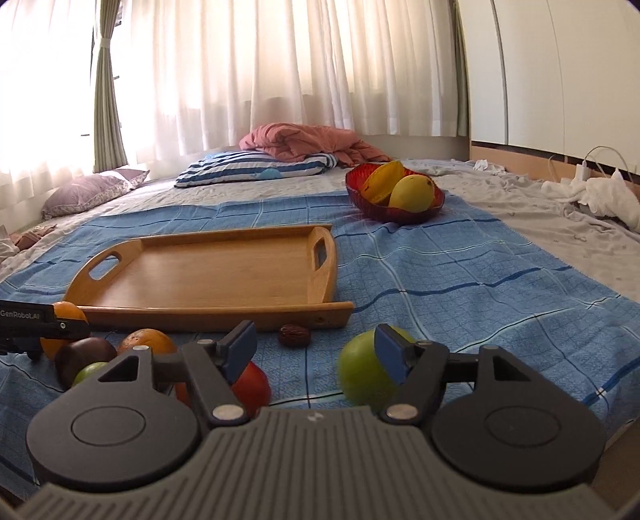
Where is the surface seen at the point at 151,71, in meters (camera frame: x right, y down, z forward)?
(-1.013, -1.131, 1.379)

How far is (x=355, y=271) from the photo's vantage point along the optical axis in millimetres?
360

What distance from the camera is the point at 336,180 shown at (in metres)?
1.058

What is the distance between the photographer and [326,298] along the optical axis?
0.280 metres

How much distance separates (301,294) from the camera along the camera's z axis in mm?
321

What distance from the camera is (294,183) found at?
3.428 feet

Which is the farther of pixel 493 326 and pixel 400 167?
pixel 400 167

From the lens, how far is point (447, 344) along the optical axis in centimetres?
22.7

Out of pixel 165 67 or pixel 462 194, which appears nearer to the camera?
pixel 462 194

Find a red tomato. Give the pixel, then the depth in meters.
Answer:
(252, 386), 0.169 meters

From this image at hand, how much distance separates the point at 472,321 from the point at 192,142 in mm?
1795

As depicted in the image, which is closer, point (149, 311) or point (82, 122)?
point (149, 311)

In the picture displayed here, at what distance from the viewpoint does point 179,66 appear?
1409mm

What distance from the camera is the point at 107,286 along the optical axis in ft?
1.154

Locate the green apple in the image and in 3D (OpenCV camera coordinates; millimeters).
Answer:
(362, 374), at (24, 63, 146)

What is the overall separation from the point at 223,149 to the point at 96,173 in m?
0.814

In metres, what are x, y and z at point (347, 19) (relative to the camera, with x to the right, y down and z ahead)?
(0.187, -1.418, 1.382)

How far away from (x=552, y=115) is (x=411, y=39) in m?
1.055

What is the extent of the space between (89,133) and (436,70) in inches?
86.26
